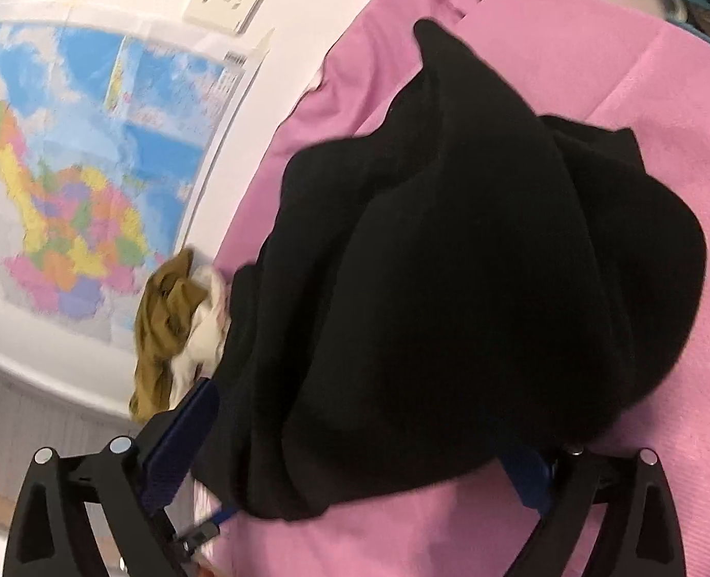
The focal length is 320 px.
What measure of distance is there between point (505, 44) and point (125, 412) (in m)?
1.834

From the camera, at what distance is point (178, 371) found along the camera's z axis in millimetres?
457

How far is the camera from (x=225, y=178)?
1.490 feet

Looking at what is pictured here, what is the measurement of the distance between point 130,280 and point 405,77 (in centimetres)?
67.5

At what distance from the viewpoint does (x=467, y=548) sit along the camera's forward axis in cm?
9.1

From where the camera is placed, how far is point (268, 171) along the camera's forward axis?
437 mm

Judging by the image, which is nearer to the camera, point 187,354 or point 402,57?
point 402,57

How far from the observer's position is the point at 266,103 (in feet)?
1.220

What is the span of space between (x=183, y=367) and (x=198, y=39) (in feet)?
1.618

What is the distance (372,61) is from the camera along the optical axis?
1.031 feet

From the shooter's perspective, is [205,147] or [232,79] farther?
[205,147]

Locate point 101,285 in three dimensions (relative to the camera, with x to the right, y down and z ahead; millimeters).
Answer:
(-608, -9, 583)

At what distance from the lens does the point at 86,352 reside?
80.4 centimetres

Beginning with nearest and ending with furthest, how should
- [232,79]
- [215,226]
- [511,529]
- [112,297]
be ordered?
1. [511,529]
2. [232,79]
3. [215,226]
4. [112,297]

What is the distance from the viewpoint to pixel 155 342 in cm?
42.0

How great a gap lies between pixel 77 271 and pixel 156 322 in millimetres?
366

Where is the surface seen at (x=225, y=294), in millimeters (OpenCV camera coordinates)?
(-228, 11, 525)

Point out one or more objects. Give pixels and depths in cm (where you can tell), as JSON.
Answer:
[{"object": "wall map", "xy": [86, 169], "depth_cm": 36.9}, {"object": "black garment", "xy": [471, 297]}]
